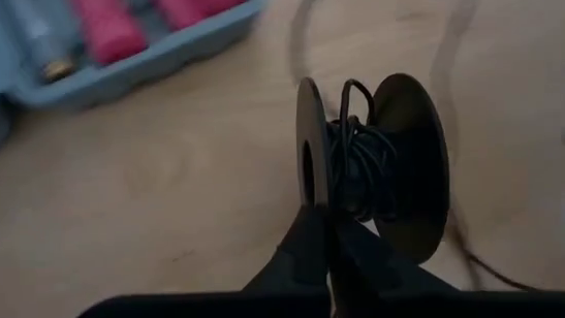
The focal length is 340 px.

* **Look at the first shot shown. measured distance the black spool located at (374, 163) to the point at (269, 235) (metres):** 0.067
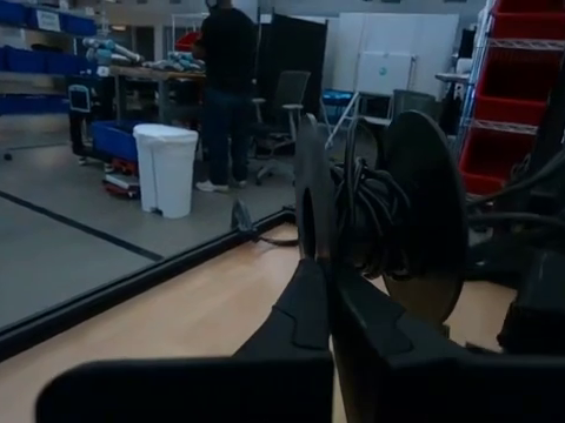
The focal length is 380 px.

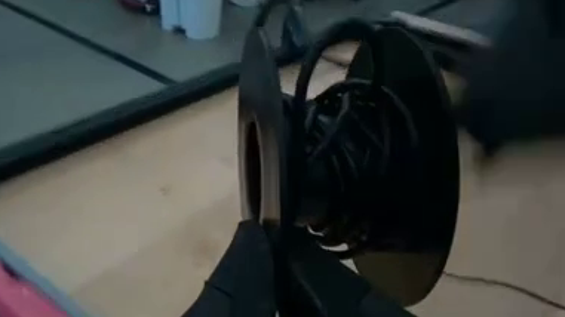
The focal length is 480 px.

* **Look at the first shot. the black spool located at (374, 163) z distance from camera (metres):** 0.121
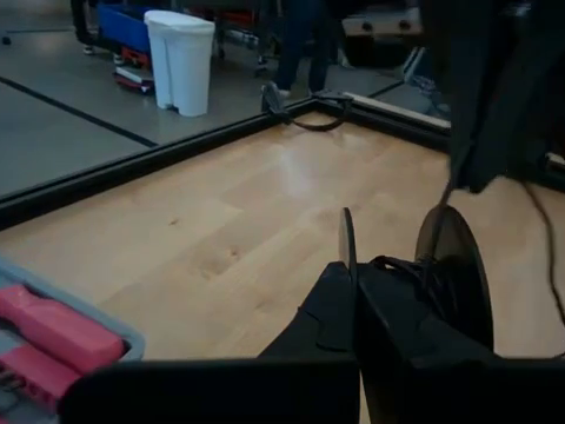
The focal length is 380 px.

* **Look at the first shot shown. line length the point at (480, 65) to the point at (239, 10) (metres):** 0.144
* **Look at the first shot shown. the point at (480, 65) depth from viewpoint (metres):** 0.194
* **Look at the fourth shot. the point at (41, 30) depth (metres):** 4.237
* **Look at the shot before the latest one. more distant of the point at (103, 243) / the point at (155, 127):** point at (155, 127)
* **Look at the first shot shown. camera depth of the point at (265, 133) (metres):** 0.175
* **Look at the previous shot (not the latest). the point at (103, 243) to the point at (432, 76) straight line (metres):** 0.257
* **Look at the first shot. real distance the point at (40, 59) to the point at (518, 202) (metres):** 0.245
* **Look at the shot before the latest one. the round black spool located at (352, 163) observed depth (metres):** 0.120
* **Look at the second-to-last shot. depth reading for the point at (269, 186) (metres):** 0.111
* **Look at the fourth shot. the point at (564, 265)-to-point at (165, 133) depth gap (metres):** 2.096
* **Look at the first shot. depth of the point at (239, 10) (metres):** 0.163
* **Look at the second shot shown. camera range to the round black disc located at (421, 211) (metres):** 0.121
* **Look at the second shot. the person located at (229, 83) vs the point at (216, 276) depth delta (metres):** 2.507
